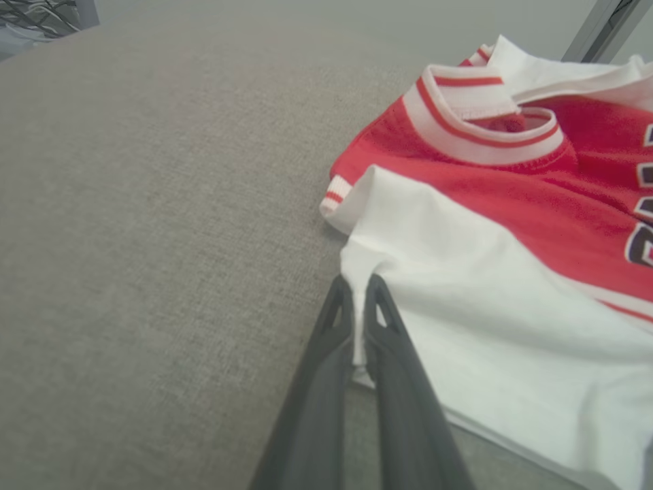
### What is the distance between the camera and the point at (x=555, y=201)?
15.0 centimetres

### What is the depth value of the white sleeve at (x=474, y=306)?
10.1 centimetres

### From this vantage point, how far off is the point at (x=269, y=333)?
11.2 centimetres

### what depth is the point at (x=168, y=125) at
17.7 centimetres

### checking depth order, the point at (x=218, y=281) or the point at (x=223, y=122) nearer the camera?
the point at (x=218, y=281)

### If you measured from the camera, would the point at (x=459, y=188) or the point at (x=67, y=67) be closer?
the point at (x=459, y=188)

